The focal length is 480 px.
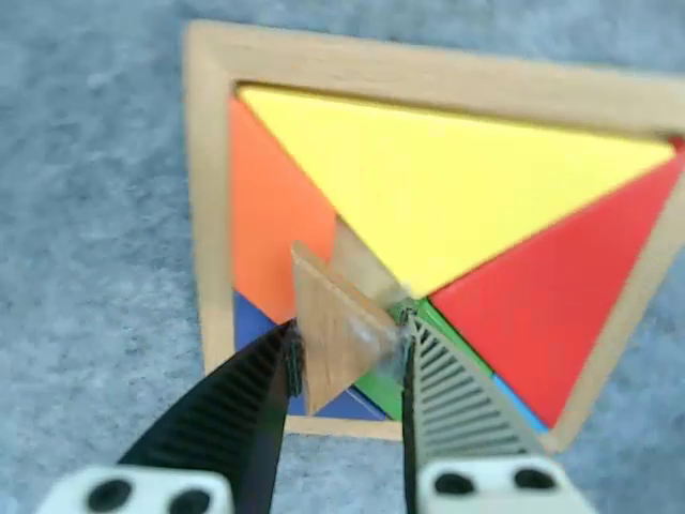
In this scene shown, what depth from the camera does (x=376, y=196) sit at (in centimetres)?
11.4

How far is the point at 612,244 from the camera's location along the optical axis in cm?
12.0

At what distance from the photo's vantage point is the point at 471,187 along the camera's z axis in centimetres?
11.2

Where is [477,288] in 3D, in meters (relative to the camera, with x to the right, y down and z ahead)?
(0.036, 0.008, 0.127)

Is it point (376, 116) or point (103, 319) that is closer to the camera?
point (376, 116)

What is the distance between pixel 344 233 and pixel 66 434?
0.135m

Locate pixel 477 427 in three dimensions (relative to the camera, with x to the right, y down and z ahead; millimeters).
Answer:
(24, 30, 86)

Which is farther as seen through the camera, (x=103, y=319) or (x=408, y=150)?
(x=103, y=319)

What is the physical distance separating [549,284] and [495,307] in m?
0.015

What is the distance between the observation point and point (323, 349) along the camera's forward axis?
0.393 ft

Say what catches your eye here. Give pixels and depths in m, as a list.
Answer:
- square wooden tray (428, 72): 0.100 m
- plain wooden triangle (334, 327): 0.117 m

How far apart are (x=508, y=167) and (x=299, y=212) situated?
0.050 metres

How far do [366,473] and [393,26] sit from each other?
15.5 centimetres

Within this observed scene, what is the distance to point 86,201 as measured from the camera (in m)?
0.127

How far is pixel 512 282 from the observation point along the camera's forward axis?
0.126m

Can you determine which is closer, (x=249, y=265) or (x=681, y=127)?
(x=681, y=127)

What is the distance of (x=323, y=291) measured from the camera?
0.115 m

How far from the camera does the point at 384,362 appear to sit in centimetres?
11.5
